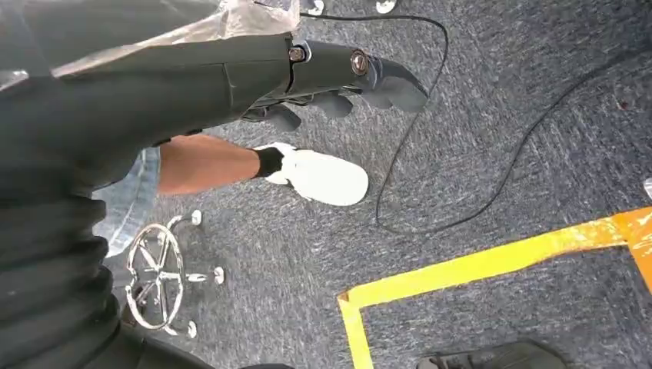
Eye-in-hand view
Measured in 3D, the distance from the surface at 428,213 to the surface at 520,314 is 23.3 cm.
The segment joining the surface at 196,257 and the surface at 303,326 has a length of 42.2 cm.
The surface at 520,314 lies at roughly 56.5 cm from the camera.
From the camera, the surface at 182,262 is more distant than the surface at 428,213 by 38.2 cm.
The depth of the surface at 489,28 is 63.2 cm.
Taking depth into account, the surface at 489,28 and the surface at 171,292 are 113.0 cm apart.
